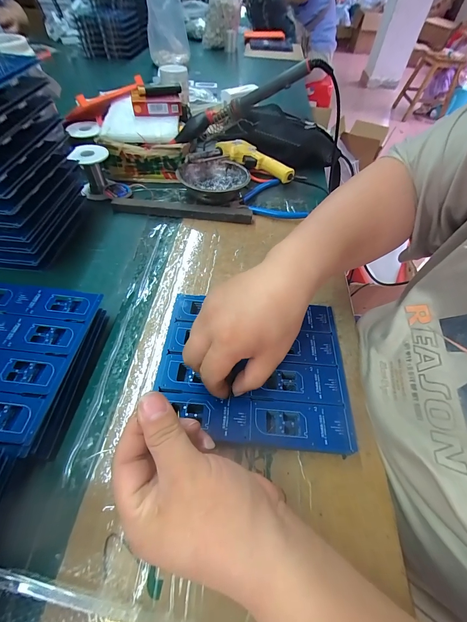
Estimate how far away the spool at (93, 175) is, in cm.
47.0
